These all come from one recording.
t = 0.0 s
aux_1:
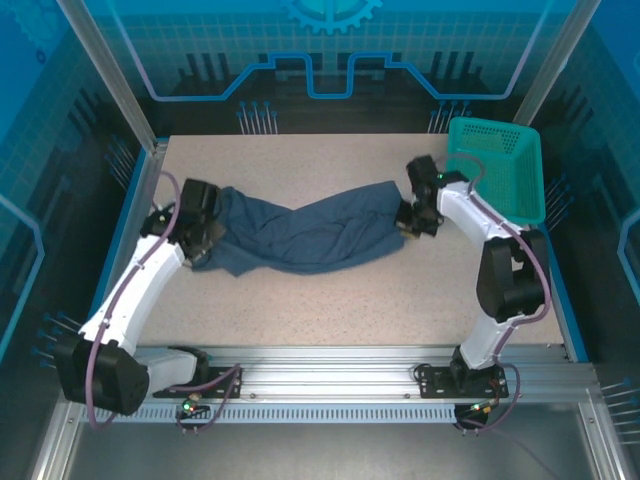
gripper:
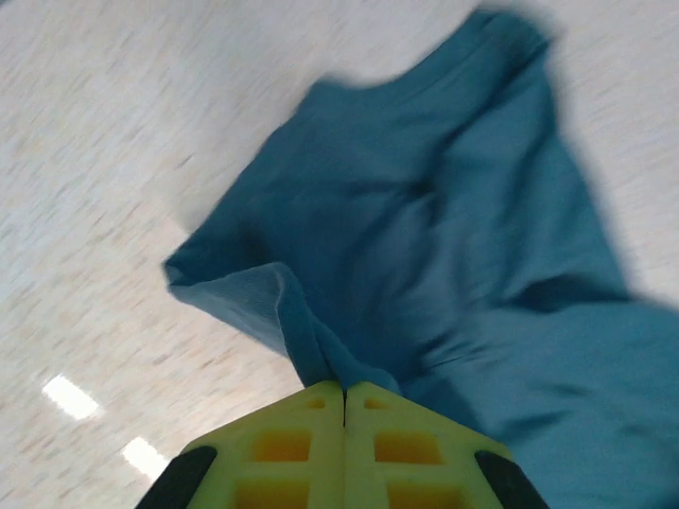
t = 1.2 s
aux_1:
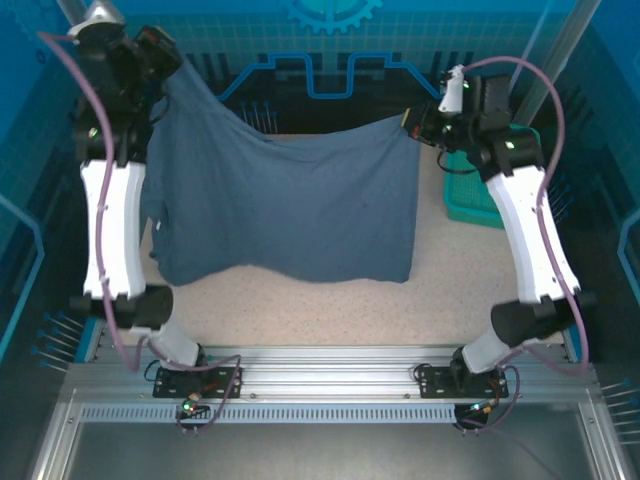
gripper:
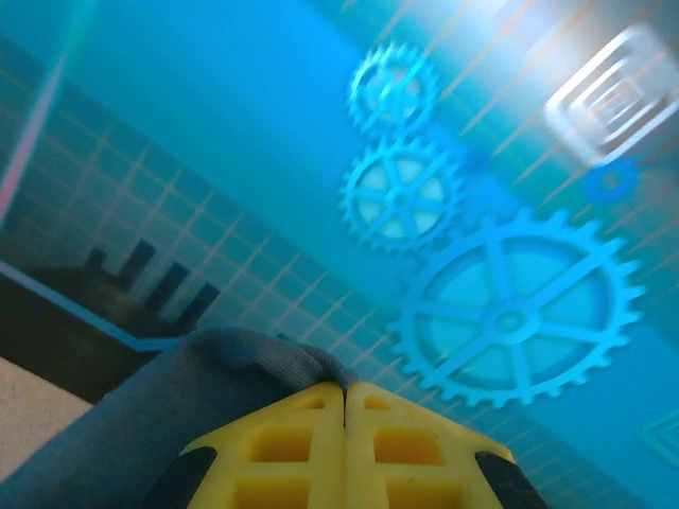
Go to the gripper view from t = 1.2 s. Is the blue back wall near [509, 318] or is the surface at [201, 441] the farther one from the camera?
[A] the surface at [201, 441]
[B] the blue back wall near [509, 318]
B

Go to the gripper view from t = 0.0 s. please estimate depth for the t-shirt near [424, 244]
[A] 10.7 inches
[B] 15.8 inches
A

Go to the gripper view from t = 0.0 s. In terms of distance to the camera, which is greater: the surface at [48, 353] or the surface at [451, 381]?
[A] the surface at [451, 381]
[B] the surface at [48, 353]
A

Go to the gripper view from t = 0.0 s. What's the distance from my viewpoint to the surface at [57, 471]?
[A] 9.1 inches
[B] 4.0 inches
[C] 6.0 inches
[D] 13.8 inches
A

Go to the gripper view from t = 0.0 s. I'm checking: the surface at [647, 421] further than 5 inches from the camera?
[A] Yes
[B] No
A

